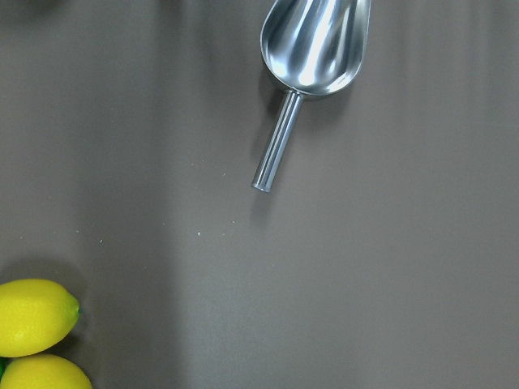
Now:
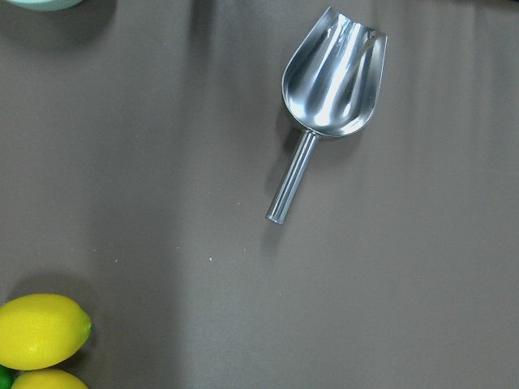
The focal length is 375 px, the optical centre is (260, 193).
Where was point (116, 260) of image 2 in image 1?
[100, 240]
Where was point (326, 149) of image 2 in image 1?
[312, 110]
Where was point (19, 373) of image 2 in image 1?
[9, 360]
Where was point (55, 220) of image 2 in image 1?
[33, 202]
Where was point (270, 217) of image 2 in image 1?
[256, 185]
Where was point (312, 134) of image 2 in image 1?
[296, 94]
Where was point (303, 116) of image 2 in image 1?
[286, 75]
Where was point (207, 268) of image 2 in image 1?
[196, 243]
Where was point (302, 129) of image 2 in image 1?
[286, 89]
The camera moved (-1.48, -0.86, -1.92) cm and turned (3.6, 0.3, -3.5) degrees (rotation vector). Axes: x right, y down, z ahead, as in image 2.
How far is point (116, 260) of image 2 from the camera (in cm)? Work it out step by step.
Match in image 1: (100, 240)
Lens distortion: small
Without the rotation = (100, 240) rotated by (-3.6, -0.3, 3.5) degrees = (93, 254)
Disparity in x = 93 − 116 = -23 px
Pixels from centre = 93 − 260 = -167 px
Depth = (focal length × move right − pixels from centre × move ahead) ÷ disparity = (375 × (-1.48) − (-167) × (-1.92)) ÷ (-23) = (-555 − 320.64) ÷ (-23) = -875.64 ÷ (-23) = 38.1 cm
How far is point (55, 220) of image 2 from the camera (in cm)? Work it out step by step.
Match in image 1: (33, 202)
Lens distortion: small
Without the rotation = (33, 202) rotated by (-3.6, -0.3, 3.5) degrees = (29, 212)
Disparity in x = 29 − 55 = -26 px
Pixels from centre = 29 − 260 = -231 px
Depth = (focal length × move right − pixels from centre × move ahead) ÷ disparity = (375 × (-1.48) − (-231) × (-1.92)) ÷ (-26) = (-555 − 443.52) ÷ (-26) = -998.52 ÷ (-26) = 38.4 cm
